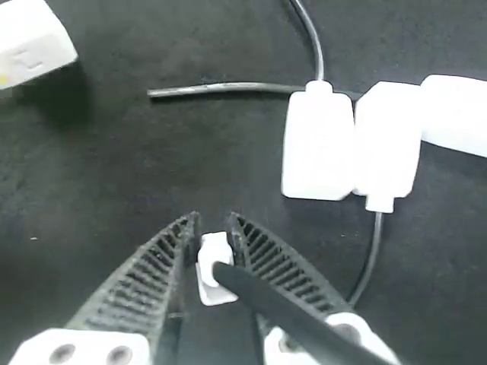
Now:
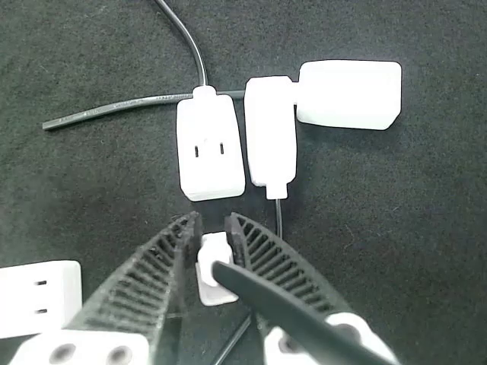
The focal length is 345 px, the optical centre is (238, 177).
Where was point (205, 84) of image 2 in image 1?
[321, 78]
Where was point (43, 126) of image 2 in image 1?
[148, 93]
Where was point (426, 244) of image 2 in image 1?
out of view
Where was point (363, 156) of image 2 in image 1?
[471, 183]
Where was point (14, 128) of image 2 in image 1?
[119, 90]
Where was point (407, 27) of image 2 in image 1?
out of view
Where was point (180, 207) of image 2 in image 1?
[271, 202]
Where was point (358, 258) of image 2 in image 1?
[449, 290]
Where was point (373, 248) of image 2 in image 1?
[467, 282]
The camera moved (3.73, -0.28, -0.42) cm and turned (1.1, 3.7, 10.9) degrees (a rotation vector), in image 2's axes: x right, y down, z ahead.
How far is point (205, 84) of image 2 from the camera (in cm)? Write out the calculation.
Same point in image 1: (321, 78)
Lens distortion: small
Corrected for the turn = (321, 78) rotated by (-1.1, -3.7, -10.9) degrees = (278, 75)
Parallax in x = 278 − 205 = 73 px
Pixels from centre = 278 − 238 = 40 px
Depth = (focal length × move right − pixels from centre × move ahead) ÷ parallax = (345 × 3.73 − 40 × (-0.42)) ÷ 73 = (1286.85 − (-16.8)) ÷ 73 = 1303.65 ÷ 73 = 17.9 cm
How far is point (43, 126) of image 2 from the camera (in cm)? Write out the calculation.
Same point in image 1: (148, 93)
Lens distortion: small
Corrected for the turn = (148, 93) rotated by (-1.1, -3.7, -10.9) degrees = (110, 119)
Parallax in x = 110 − 43 = 67 px
Pixels from centre = 110 − 238 = -128 px
Depth = (focal length × move right − pixels from centre × move ahead) ÷ parallax = (345 × 3.73 − (-128) × (-0.42)) ÷ 67 = (1286.85 − 53.76) ÷ 67 = 1233.09 ÷ 67 = 18.4 cm
